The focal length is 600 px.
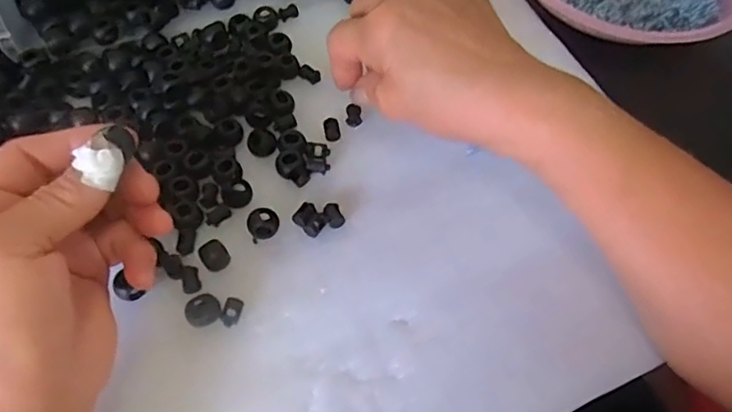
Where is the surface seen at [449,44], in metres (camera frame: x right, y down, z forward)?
(0.039, -0.076, 0.280)

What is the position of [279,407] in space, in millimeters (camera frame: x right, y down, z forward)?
(-42, 98, 290)

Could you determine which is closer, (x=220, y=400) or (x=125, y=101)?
(x=220, y=400)

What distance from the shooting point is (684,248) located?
27.2 cm

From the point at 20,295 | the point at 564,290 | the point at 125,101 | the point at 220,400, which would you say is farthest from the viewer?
the point at 125,101

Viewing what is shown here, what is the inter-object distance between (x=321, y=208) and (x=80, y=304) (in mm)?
139

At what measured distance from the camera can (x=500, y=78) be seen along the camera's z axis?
277 millimetres

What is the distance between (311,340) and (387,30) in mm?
160

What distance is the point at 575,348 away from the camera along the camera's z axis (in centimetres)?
30.7

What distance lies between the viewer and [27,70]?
14.54 inches

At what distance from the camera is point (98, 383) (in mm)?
246

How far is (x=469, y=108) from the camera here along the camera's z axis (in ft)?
0.928

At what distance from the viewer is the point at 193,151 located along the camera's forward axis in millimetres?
356

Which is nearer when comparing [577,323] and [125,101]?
[577,323]

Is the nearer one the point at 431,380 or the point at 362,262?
the point at 431,380

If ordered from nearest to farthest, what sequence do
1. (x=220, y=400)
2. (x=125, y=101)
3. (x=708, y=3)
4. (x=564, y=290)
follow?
1. (x=220, y=400)
2. (x=564, y=290)
3. (x=125, y=101)
4. (x=708, y=3)

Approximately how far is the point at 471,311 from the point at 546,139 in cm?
10.1

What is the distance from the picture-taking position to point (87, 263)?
278 millimetres

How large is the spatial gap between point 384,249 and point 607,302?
0.403ft

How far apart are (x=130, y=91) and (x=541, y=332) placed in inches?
11.24

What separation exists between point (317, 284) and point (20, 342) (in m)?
0.148

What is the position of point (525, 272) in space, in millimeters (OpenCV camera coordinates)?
(87, 37, 326)

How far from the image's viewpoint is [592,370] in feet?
0.992
